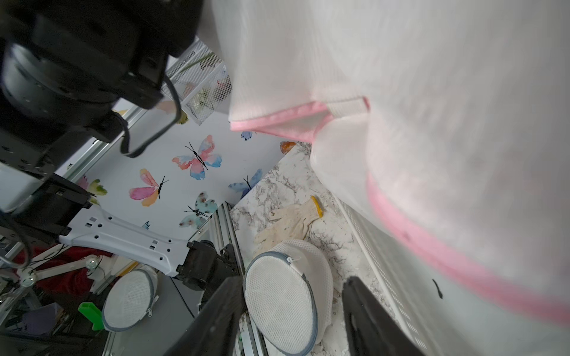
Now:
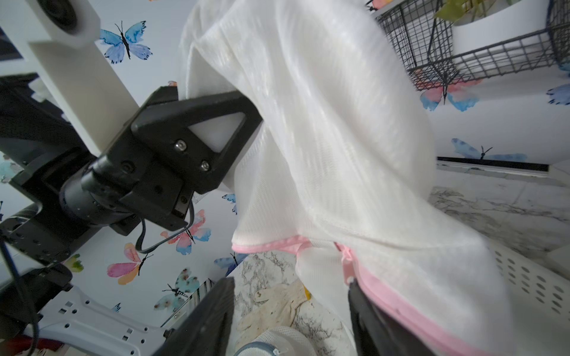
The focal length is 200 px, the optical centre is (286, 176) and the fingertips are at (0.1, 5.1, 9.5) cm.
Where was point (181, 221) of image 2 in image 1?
[154, 92]
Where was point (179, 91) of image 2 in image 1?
out of view
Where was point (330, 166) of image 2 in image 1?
out of view
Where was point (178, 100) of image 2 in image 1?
out of view
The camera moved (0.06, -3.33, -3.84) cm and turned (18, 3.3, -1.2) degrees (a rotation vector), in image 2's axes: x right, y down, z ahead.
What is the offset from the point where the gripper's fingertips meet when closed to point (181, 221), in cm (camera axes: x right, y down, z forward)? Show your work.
In image 1: (154, 92)
Lens distortion: small, but non-square pixels can throw off triangulation
Depth ≈ 13.6 cm
Right of the camera ≈ -7.2 cm
Down from the camera ≈ 2.8 cm
Offset = (right, down, depth) - fingertips = (-7.2, 2.8, 13.6) - (0.1, 5.1, 9.5) = (-7.3, -2.3, 4.1) cm
Between the fingers? no
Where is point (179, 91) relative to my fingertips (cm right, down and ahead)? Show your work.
In image 1: out of view, so can't triangulate
Depth ≈ 11.7 cm
Right of the camera ≈ -6.3 cm
Down from the camera ≈ -4.7 cm
Offset = (right, down, depth) - fingertips = (-6.3, -4.7, 11.7) - (0.1, 5.1, 9.5) = (-6.4, -9.8, 2.2) cm
Between the fingers? no
